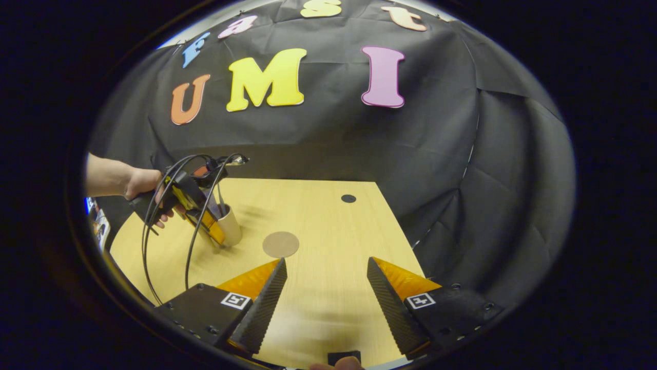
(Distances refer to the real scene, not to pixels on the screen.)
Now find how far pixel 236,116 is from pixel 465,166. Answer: ~1015mm
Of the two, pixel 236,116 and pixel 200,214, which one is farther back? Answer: pixel 236,116
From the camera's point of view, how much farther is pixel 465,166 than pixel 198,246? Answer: ~220mm
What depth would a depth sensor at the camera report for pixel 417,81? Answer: ~428mm
